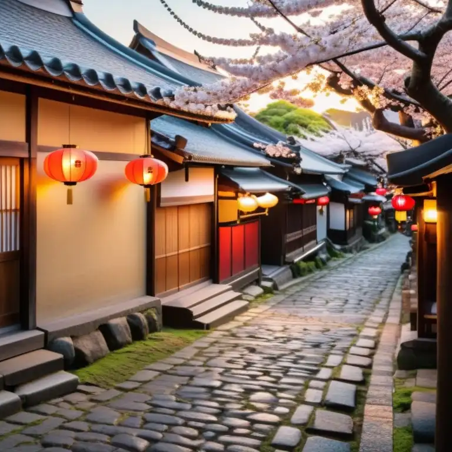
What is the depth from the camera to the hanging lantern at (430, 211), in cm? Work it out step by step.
Opposite edges: (430, 199), (429, 223)
True size across the line of sight ≈ 39.8 cm
Apparent size = √((430 − 429)² + (223 − 199)²) = 24 px
Focal length ≈ 590 px
Distance from the camera = focal length × true size ÷ apparent size = 590 × 39.8 ÷ 24 = 978.4 cm
